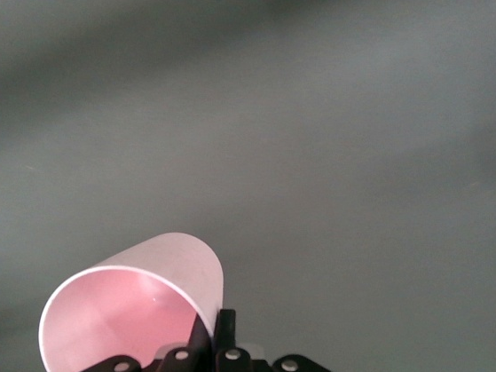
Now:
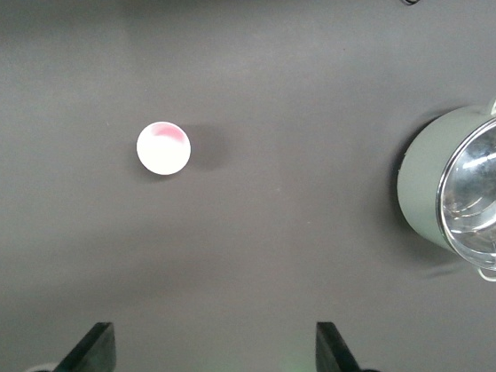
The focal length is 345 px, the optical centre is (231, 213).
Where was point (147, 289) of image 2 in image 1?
[321, 313]
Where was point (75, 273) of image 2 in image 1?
[243, 302]
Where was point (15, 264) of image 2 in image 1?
hidden
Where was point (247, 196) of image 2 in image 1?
[435, 195]
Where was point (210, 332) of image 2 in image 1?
[397, 355]
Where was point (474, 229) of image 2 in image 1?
out of view
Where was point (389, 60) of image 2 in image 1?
out of view
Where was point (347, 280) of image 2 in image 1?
out of view
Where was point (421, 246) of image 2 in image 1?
out of view
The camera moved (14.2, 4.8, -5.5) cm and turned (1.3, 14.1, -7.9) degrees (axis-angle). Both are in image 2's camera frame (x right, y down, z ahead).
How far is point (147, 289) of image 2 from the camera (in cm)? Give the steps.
Same point in image 1: (321, 313)
Lens distortion: small
Corrected for the turn = (321, 313) rotated by (-1.3, -14.1, 7.9) degrees = (220, 324)
Parallax in x = 220 - 147 = 73 px
Pixels from centre = 220 - 231 = -11 px
Depth = (focal length · move right - pixels from centre · move ahead) / parallax = (345 · 14.2 - (-11) · (-5.5)) / 73 = (4899 - 60.5) / 73 = 4838.5 / 73 = 66.3 cm
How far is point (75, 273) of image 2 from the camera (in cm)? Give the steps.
Same point in image 1: (243, 302)
Lens distortion: small
Corrected for the turn = (243, 302) rotated by (-1.3, -14.1, 7.9) degrees = (144, 308)
Parallax in x = 144 - 75 = 69 px
Pixels from centre = 144 - 231 = -87 px
Depth = (focal length · move right - pixels from centre · move ahead) / parallax = (345 · 14.2 - (-87) · (-5.5)) / 69 = (4899 - 478.5) / 69 = 4420.5 / 69 = 64.1 cm
